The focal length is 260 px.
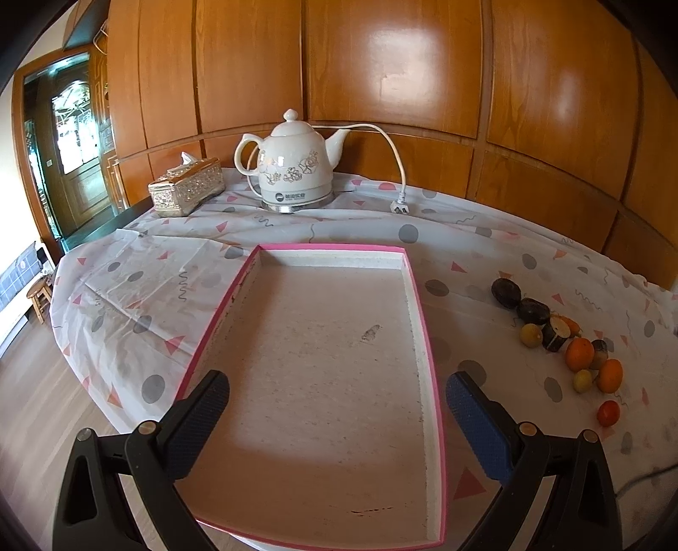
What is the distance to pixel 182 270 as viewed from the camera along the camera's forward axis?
328 millimetres

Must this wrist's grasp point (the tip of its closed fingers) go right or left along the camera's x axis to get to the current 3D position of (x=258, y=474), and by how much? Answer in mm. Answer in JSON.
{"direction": "left", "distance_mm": 53}

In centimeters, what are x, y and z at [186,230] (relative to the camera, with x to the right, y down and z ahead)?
(-28.7, -12.3, 42.6)

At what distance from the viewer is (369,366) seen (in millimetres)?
209

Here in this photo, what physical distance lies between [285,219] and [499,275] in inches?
13.64

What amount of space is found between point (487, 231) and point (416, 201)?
0.17 metres

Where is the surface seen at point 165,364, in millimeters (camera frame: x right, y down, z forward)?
(-167, 67, 206)

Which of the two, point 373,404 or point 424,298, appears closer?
point 373,404

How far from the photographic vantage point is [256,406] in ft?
0.59

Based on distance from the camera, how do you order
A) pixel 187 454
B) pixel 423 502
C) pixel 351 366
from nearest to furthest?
pixel 187 454 → pixel 423 502 → pixel 351 366

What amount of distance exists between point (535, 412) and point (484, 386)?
6.1 centimetres

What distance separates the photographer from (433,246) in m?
0.36

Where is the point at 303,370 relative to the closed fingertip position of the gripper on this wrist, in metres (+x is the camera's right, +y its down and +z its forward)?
(-0.028, 0.027, 0.077)

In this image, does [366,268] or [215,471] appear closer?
[215,471]

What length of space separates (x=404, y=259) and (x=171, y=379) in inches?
10.73

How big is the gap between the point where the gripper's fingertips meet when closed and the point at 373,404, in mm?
76

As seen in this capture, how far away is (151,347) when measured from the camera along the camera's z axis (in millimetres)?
220

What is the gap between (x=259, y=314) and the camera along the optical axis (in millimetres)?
256

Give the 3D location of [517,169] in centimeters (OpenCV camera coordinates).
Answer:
(35.5, -24.7, 37.7)

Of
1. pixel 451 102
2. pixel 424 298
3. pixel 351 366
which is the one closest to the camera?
pixel 351 366

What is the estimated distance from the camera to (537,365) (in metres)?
0.20

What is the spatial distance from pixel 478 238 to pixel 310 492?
396 mm

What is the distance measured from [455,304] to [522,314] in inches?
3.43

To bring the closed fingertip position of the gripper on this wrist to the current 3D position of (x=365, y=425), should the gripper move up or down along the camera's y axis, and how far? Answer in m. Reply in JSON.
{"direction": "down", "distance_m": 0.059}

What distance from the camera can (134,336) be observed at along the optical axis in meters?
0.23

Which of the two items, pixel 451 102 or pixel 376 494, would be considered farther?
pixel 451 102

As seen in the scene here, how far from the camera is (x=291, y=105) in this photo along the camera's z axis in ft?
1.55
